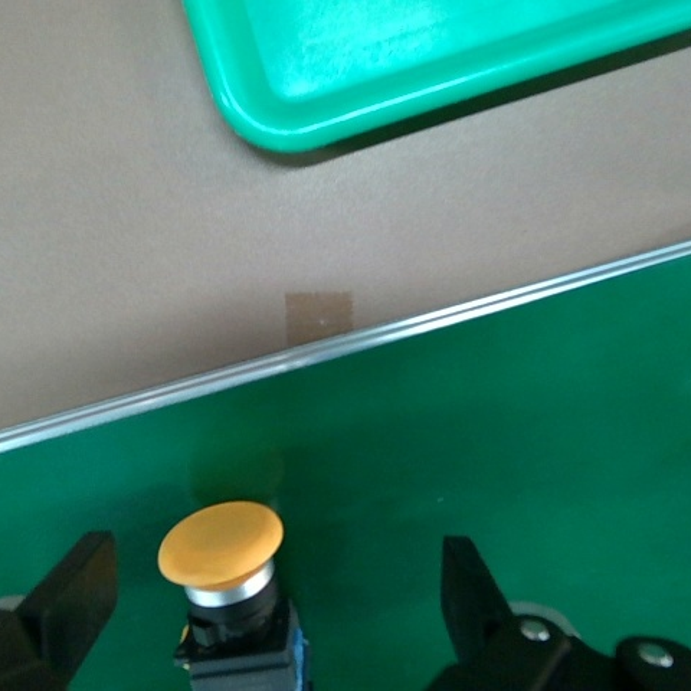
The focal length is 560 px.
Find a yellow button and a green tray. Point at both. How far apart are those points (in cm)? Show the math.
Yellow button: at (216, 547), depth ≈ 17.0 cm
Green tray: at (305, 72), depth ≈ 22.6 cm
Offset in the image plane ≈ 17.5 cm
Depth offset = 22.6 - 17.0 = 5.6 cm
Distance = √(offset in the image plane² + depth offset²) = √(17.5² + 5.6²) = 18.4 cm
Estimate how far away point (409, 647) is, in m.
0.20
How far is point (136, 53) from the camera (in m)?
0.23
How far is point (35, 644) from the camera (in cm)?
10.9
